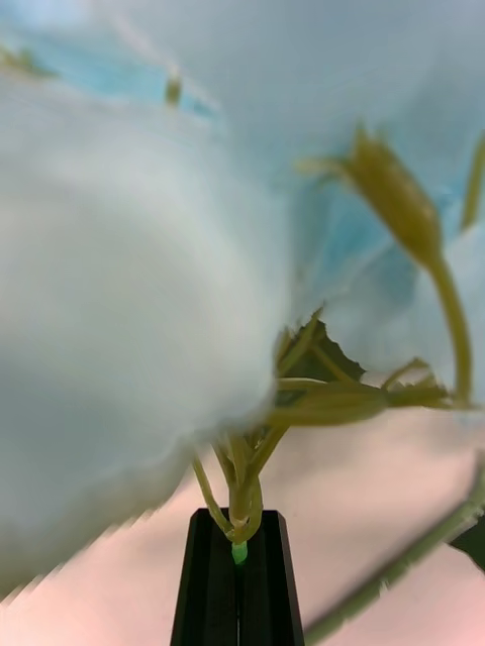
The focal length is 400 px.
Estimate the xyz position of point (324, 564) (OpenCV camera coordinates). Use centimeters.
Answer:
(3.2, 9.2, 14.9)

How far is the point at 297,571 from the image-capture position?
149 mm

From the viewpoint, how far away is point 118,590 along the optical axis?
0.141 metres

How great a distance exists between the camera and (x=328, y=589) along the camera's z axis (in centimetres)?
15.2

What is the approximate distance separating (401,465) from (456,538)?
0.043 meters

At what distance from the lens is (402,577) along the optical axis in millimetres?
155

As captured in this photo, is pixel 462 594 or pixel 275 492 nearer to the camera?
pixel 275 492

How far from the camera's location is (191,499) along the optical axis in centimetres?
13.1

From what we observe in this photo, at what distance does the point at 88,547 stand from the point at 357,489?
96 millimetres

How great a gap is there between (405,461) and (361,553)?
41 millimetres

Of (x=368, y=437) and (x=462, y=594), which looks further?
(x=462, y=594)

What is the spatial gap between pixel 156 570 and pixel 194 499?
3.6cm

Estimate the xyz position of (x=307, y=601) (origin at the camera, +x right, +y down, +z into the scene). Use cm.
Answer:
(2.6, 10.8, 15.2)

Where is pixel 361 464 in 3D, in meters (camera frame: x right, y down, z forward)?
(0.043, 0.051, 0.142)

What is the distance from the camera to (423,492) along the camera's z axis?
148mm

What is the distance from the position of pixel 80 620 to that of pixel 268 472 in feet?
0.286

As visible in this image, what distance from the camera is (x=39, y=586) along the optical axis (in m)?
0.136

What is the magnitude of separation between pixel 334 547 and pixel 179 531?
59 mm

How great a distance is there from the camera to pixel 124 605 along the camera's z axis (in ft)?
0.467

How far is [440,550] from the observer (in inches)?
6.08
